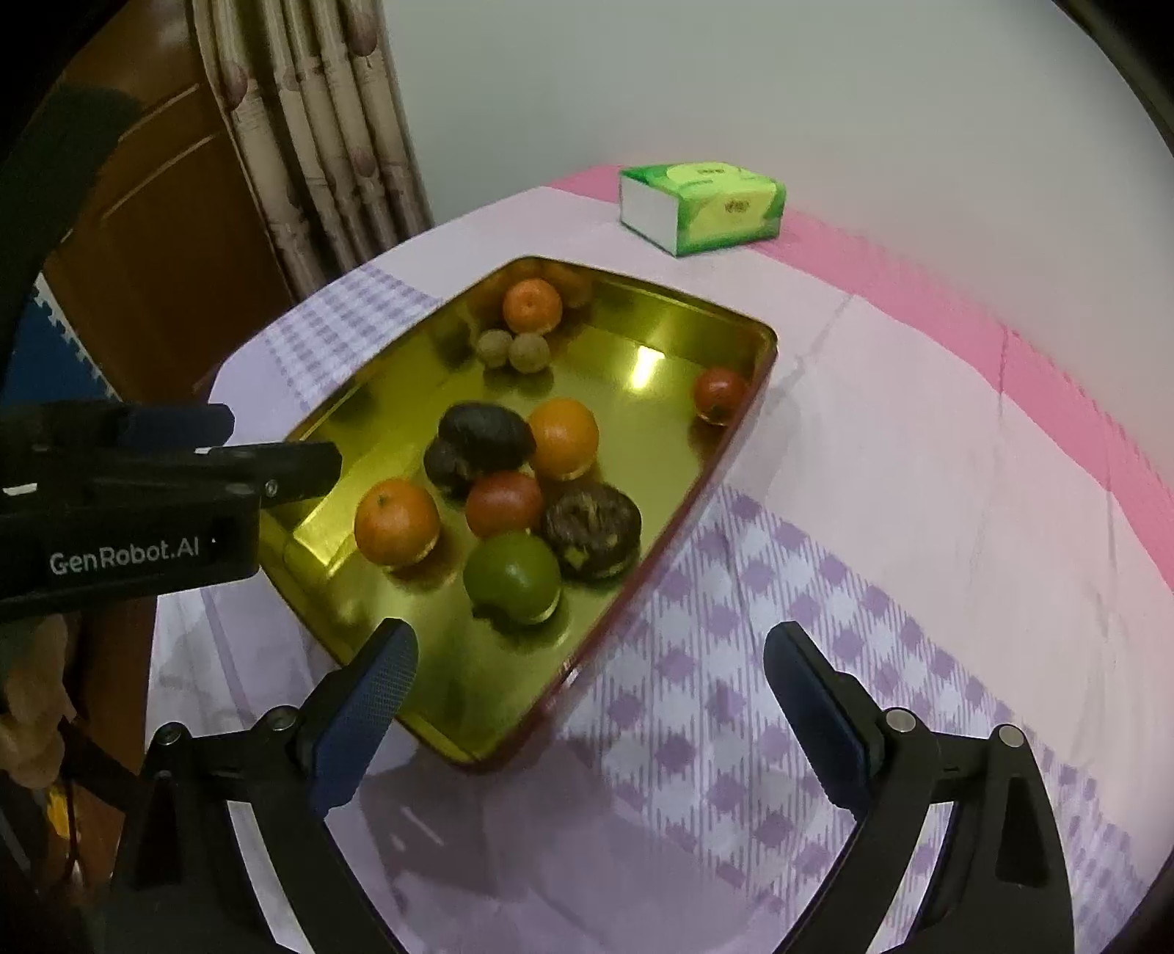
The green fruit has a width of 3.5 cm.
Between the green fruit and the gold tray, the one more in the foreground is the green fruit.
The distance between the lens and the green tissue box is 31.0 cm.
